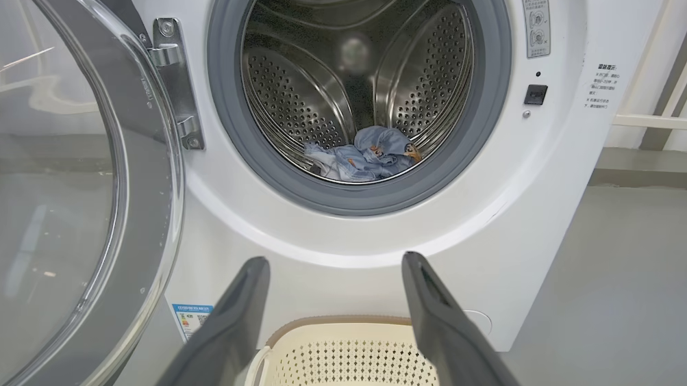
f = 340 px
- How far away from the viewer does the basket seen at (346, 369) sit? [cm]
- 52.1 cm.
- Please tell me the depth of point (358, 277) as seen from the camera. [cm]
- 48.0 cm.
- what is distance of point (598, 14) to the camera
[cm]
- 31.5 cm.
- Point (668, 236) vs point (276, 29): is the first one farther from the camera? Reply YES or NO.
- YES.
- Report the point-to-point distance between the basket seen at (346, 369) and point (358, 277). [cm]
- 16.5 cm.
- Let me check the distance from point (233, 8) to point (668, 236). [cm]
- 126.4 cm.
